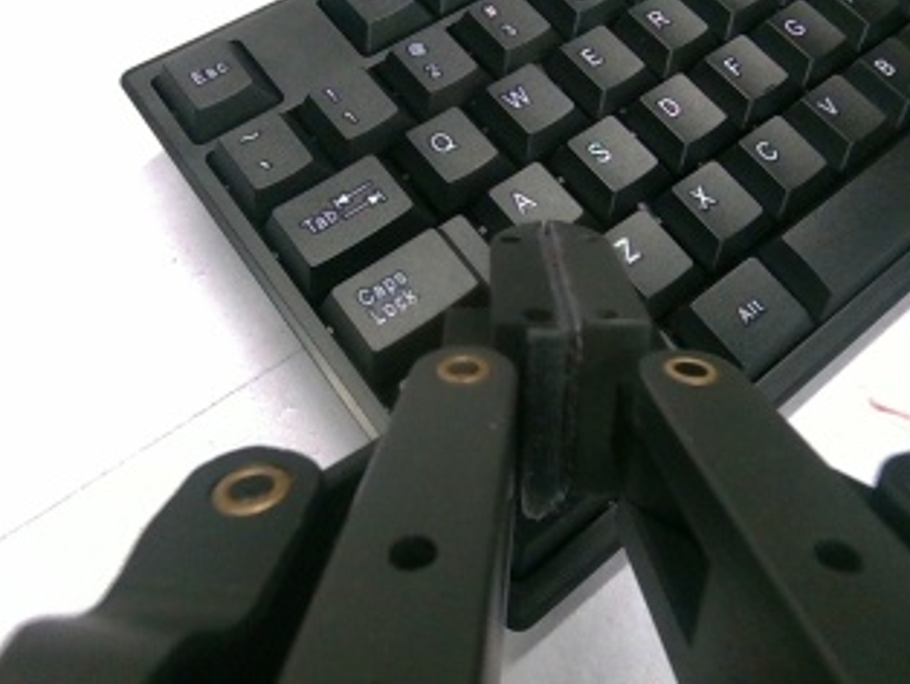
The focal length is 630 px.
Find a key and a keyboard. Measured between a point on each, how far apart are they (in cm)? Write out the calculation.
Key: pixel (328, 230), depth ~ 10.9 cm
Keyboard: pixel (789, 134), depth ~ 12.4 cm
Gap in the image plane ~ 9.0 cm
Depth gap = 12.4 - 10.9 = 1.5 cm
Total distance = sqrt(gap in the image plane**2 + depth gap**2) = sqrt(9.0**2 + 1.5**2) = 9.1 cm
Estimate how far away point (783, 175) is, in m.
0.120
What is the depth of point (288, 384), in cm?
11.8
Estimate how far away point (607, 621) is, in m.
0.105
